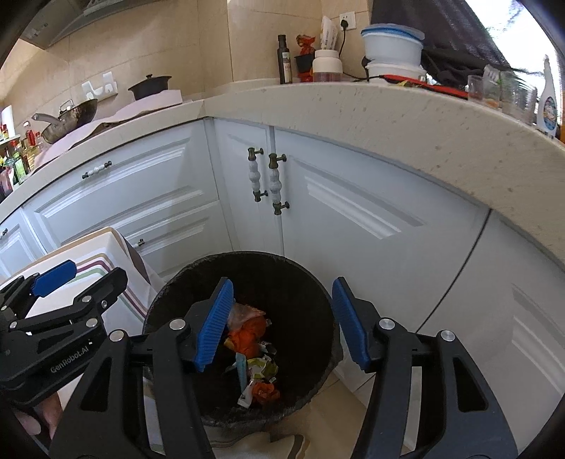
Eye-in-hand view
In camera coordinates, the surface at <315, 120> has a depth of 21.3 cm.
Measured point to point, the surface at <315, 120> and the surface at <221, 264> are 26.7 cm apart.
Checking the surface at <408, 196> against the surface at <208, 51>, the one with less depth is the surface at <408, 196>.
